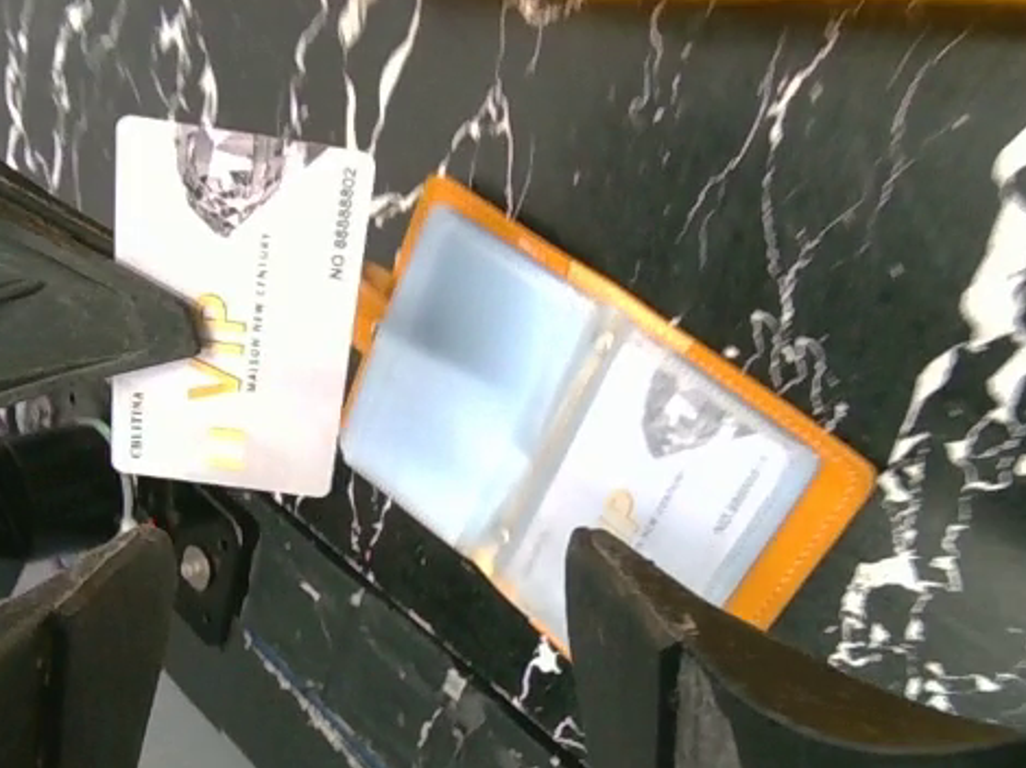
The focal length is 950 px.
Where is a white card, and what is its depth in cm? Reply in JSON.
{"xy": [239, 204], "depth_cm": 20.1}
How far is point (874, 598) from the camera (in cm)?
22.9
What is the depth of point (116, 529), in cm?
44.4
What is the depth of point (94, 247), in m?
0.205
